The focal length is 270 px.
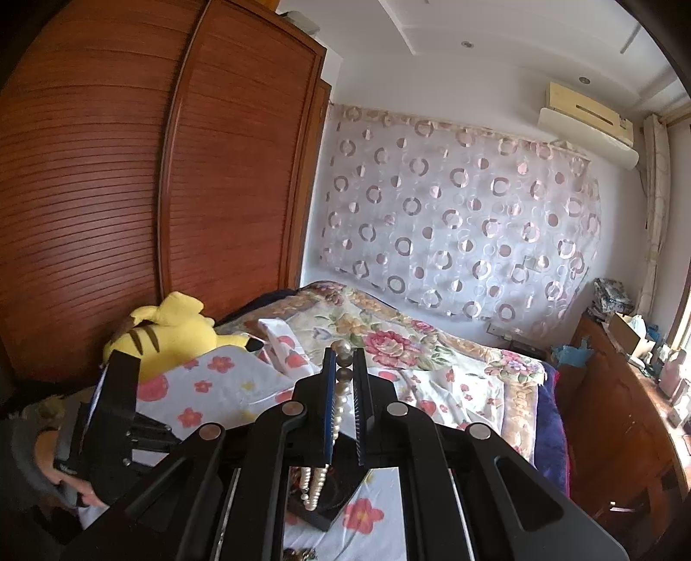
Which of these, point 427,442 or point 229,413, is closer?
point 427,442

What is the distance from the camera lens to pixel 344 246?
2281mm

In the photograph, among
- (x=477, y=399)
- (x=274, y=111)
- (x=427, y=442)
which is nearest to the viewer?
(x=427, y=442)

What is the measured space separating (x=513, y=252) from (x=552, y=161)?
2.577ft

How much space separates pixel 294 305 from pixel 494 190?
1572 mm

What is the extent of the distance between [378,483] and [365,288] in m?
2.011

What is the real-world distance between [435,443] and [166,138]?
961mm

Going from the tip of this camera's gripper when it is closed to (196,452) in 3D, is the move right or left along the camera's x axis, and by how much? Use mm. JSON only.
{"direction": "left", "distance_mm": 42}

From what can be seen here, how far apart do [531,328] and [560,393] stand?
0.599 m

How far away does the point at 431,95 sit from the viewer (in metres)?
1.586

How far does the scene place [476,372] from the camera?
1039mm

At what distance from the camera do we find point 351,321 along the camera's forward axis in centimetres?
127.1

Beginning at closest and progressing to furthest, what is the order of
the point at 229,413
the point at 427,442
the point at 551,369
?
the point at 427,442 → the point at 229,413 → the point at 551,369

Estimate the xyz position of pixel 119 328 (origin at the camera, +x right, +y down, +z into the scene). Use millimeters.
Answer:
(-629, 104, 542)

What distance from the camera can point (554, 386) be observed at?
37.47 inches

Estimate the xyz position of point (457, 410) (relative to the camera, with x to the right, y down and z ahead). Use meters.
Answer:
(0.390, 0.411, 0.795)

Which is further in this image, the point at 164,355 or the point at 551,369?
the point at 551,369

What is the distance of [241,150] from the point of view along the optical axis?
2.975 ft

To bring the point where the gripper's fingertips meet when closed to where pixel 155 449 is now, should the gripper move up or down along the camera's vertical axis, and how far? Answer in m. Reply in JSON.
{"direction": "down", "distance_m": 0.123}

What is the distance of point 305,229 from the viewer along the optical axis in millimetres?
2353

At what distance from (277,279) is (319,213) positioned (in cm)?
109.5

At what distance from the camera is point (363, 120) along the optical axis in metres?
1.887

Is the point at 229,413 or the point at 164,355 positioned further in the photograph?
the point at 164,355

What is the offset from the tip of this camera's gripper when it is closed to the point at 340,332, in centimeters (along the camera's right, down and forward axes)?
(-2.0, 14.6, 105.4)

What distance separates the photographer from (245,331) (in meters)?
0.963

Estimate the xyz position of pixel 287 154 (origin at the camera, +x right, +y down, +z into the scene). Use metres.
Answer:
(-0.273, -0.659, 1.140)

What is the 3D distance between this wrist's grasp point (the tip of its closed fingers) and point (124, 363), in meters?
0.178
